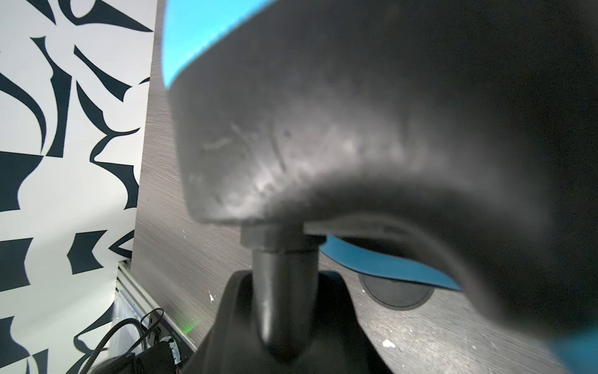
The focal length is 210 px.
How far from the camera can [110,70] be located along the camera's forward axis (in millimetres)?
487

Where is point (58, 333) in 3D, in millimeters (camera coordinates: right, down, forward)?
(-582, 346, 531)

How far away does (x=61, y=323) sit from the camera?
53.0 centimetres

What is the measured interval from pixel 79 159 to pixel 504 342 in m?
0.744

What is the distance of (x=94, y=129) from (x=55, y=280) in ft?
1.155

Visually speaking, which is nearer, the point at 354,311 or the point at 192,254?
the point at 354,311

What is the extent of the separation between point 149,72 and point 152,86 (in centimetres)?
4.9

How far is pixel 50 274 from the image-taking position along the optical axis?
49.0cm

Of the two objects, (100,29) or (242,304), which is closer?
(242,304)

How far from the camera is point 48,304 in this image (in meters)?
0.500

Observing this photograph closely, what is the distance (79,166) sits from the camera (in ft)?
1.591

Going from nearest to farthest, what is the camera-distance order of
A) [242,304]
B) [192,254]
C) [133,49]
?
[242,304], [192,254], [133,49]

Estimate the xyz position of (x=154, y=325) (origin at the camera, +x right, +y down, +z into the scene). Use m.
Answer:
(-0.277, 0.269, 0.436)

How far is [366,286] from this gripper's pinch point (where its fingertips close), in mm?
164

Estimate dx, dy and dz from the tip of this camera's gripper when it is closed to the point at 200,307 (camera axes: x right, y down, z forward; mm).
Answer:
(-163, 160, 301)

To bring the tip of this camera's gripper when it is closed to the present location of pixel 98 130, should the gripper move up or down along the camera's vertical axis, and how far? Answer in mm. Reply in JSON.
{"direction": "up", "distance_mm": 177}

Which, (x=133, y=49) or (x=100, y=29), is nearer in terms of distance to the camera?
(x=100, y=29)

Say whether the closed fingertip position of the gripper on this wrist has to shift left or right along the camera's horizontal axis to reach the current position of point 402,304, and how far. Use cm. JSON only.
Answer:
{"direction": "right", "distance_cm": 11.4}

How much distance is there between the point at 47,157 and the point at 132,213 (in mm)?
210

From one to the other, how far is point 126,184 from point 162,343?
386 millimetres

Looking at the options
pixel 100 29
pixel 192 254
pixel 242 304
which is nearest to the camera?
pixel 242 304

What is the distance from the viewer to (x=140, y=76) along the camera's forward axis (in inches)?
20.96

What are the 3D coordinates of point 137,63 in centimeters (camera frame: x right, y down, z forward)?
(-37.3, -28.8, 52.1)

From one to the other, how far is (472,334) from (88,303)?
0.818 m

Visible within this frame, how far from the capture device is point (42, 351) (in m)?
0.514

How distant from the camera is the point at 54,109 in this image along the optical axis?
1.423 ft

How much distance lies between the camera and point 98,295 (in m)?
0.582
